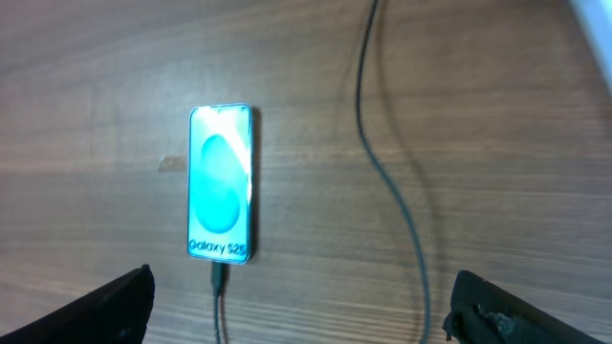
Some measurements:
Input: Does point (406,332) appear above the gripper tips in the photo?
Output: no
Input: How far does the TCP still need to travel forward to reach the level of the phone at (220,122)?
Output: 0.21 m
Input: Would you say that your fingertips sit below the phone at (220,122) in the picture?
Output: yes
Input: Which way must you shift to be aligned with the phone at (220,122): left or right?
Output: left
